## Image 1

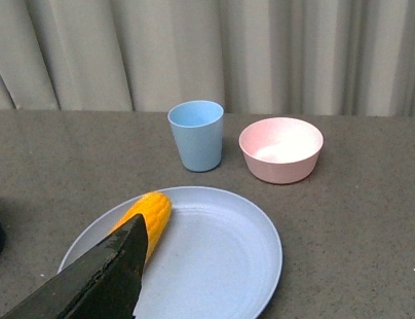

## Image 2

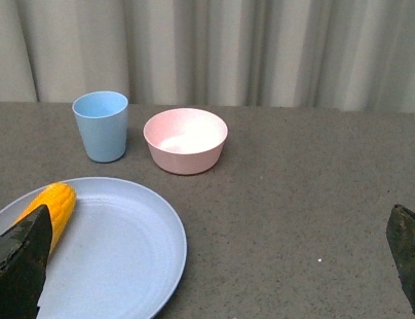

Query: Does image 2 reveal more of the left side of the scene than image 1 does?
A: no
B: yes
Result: A: no
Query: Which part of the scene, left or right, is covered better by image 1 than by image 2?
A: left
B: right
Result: A: left
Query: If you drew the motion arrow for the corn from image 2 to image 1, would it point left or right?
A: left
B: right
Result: B: right
